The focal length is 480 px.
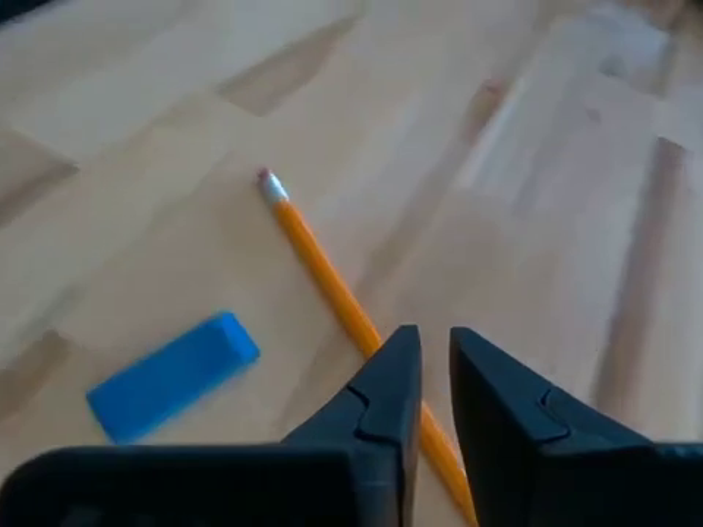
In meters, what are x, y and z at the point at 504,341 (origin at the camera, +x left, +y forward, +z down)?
(-0.058, 0.176, 0.030)

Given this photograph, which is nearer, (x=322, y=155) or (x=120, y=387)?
(x=120, y=387)

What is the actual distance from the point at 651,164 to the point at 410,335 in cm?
22.2

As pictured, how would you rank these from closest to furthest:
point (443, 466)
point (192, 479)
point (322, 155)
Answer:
point (192, 479) < point (443, 466) < point (322, 155)

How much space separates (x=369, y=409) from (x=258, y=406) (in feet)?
0.316

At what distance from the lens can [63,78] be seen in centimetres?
22.7

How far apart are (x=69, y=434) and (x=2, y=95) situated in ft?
0.513

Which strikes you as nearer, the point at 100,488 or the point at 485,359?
the point at 100,488

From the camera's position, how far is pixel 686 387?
0.567 ft

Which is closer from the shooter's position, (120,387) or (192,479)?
(192,479)

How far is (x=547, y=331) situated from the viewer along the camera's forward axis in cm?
18.0

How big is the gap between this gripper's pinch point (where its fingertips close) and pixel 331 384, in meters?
0.063

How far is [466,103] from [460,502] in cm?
19.7

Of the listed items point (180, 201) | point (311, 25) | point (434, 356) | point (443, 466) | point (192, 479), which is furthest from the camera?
point (311, 25)

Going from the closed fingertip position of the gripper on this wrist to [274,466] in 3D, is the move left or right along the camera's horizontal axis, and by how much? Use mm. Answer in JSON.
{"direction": "left", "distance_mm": 26}

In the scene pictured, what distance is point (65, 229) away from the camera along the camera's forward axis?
183mm

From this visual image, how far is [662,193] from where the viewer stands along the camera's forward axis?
0.762 feet

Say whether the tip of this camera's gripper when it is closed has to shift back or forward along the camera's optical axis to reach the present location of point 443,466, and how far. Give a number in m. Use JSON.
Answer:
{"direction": "forward", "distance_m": 0.041}

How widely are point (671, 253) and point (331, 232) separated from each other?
6.27 inches

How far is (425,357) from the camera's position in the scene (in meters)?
0.170

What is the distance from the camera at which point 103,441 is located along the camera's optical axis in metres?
0.144

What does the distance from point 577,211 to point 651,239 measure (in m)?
0.037

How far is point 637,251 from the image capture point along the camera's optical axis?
0.209 m

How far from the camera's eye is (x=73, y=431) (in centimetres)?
14.5

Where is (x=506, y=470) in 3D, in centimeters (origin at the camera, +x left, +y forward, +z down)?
(-2.3, 6.9, 3.1)

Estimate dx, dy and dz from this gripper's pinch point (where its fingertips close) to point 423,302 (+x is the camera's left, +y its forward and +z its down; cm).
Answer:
(-0.7, 7.5, -0.4)

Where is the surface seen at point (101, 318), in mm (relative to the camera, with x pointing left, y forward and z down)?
(82, 165, 18)
